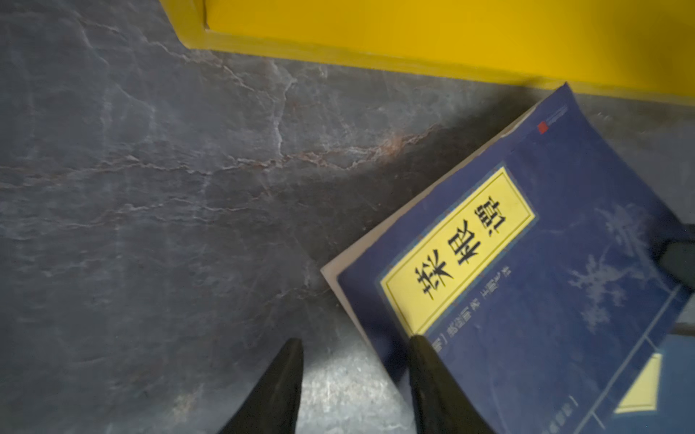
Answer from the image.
Prompt: Quick sanity check: is the yellow label @ 435,272 closer than 10 cm to the end effector tips? Return a boolean.
Response: true

Prompt: Quick sanity check: is the book @ 510,267 closer than 13 cm to the end effector tips? Return a boolean.
Response: true

